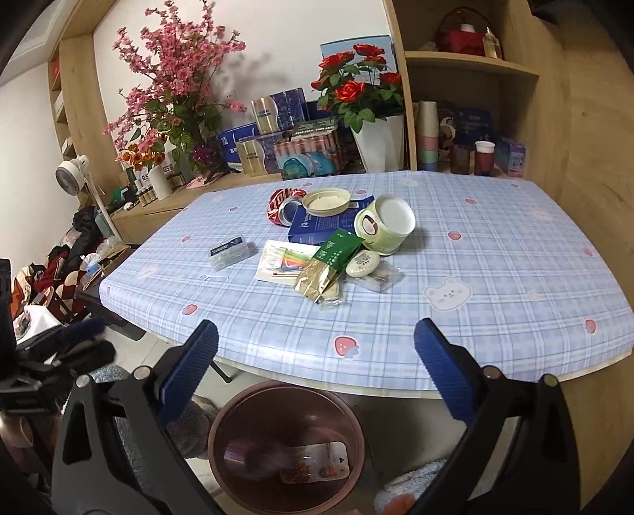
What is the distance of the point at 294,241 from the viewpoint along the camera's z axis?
1.295ft

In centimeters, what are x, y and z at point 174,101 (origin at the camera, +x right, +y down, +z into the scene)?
(-67.5, -72.4, 83.6)

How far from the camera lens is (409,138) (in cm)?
58.5

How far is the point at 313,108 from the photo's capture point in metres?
0.845

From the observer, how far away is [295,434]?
0.476 m

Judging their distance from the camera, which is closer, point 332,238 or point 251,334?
point 251,334

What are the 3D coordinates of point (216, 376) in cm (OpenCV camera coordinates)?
(-37.2, 45.0, 76.7)

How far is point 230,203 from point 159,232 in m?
0.261

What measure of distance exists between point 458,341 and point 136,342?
1.353m

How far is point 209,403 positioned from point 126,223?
1.331m

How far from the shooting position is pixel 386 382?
226mm

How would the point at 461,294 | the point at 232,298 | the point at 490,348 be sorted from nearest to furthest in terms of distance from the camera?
1. the point at 490,348
2. the point at 461,294
3. the point at 232,298

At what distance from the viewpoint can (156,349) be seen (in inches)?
35.34

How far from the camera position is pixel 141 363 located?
836 mm

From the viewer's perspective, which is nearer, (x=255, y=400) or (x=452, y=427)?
(x=255, y=400)

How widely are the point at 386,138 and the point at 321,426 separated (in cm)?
79.3

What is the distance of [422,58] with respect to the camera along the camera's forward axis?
0.439 m

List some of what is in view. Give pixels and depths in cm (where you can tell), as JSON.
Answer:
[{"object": "bin", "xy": [222, 420], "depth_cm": 33.4}, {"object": "cup", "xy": [386, 228], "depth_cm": 32.6}, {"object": "card", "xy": [281, 262], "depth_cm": 37.6}, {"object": "gold packet", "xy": [317, 277], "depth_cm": 33.5}, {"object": "table", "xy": [495, 277], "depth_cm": 28.4}, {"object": "white fan", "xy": [73, 174]}]
